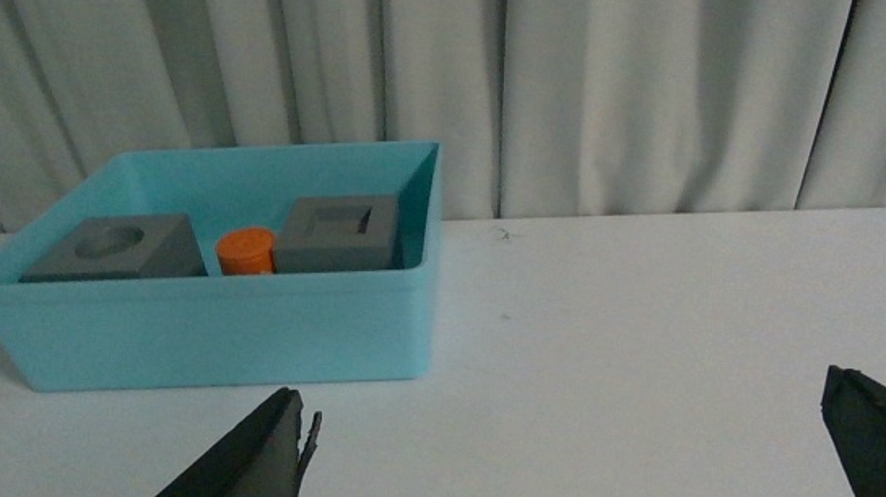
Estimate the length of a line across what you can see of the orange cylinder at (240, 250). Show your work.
True size ≈ 4.3 cm
Endpoints: (217, 250), (272, 250)
Size in pixels = 272 - 217 = 55 px
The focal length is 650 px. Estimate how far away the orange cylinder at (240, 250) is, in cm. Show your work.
Distance = focal length · true size / size in pixels = 650 · 4.3 / 55 = 50.8 cm
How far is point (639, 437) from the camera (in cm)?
43.7
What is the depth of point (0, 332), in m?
0.446
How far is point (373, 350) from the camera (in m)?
0.468
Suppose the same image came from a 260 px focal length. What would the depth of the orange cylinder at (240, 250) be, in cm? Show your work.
Distance = focal length · true size / size in pixels = 260 · 4.3 / 55 = 20.3 cm
